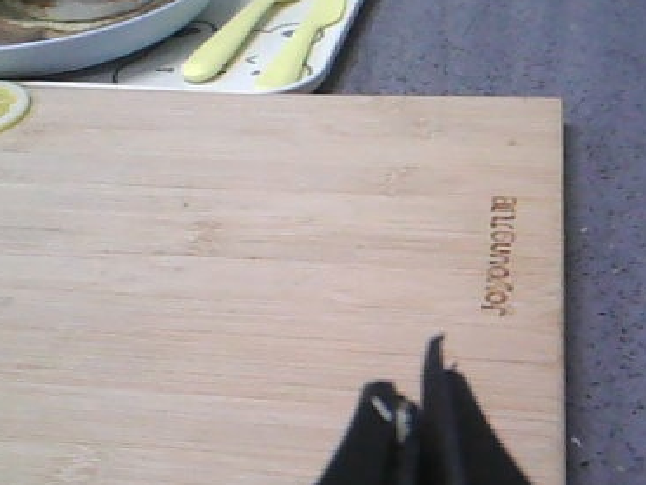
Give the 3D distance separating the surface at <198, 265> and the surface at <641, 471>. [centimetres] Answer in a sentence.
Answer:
The distance separating the surface at <198, 265> and the surface at <641, 471> is roughly 17.6 centimetres.
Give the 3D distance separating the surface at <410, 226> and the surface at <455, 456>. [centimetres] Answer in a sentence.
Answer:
The distance separating the surface at <410, 226> and the surface at <455, 456> is roughly 25.2 centimetres.
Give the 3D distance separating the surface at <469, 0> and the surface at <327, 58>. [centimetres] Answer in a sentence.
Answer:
The distance separating the surface at <469, 0> and the surface at <327, 58> is roughly 13.3 centimetres.
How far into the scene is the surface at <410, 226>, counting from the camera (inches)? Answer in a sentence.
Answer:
The distance from the camera to the surface at <410, 226> is 13.4 inches.
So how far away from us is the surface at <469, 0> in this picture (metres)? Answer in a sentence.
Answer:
The z-distance from the camera to the surface at <469, 0> is 0.548 metres.
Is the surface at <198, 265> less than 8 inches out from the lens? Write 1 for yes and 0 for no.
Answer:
0
